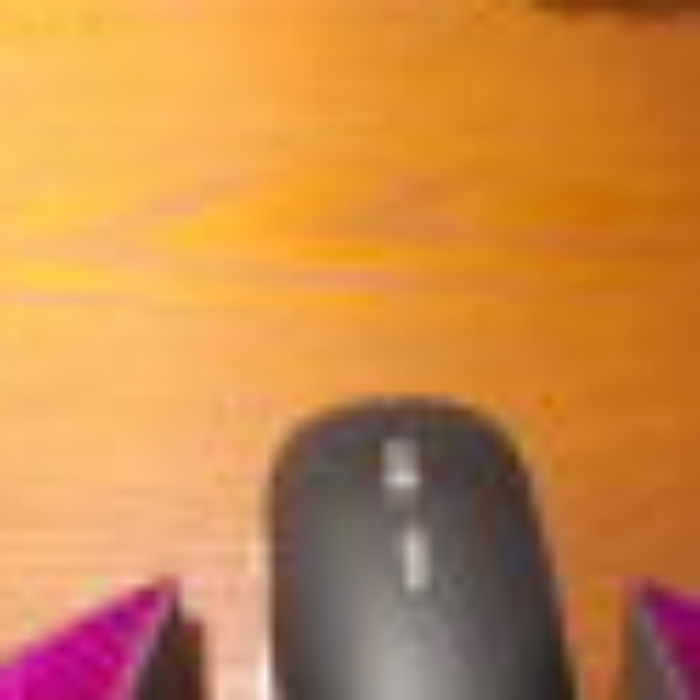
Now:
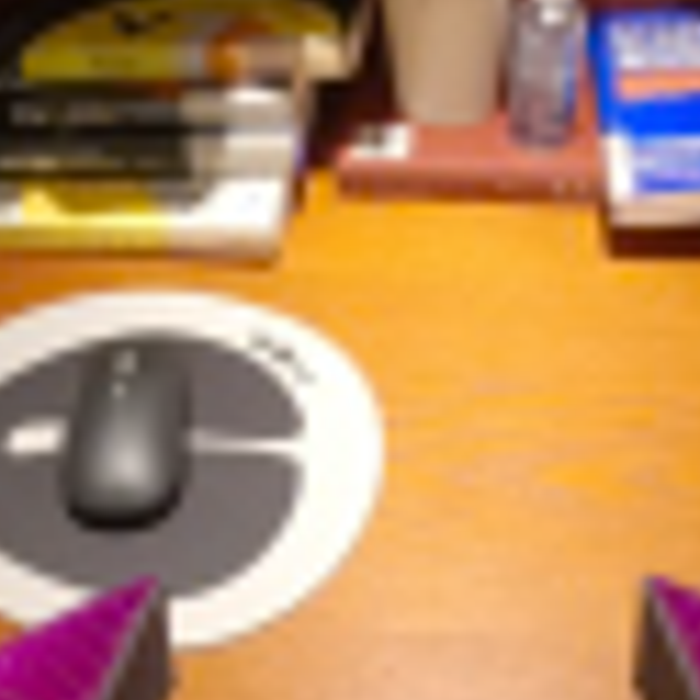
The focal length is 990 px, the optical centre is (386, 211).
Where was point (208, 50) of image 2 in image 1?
out of view
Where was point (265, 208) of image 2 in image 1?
out of view
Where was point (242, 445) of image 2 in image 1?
out of view
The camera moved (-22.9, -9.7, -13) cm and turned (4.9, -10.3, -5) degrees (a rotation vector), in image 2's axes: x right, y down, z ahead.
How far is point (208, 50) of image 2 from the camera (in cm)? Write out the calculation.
Same point in image 1: out of view, so can't triangulate
Estimated depth ≈ 56.5 cm
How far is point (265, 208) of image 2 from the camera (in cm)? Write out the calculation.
Same point in image 1: out of view, so can't triangulate
Estimated depth ≈ 55.3 cm
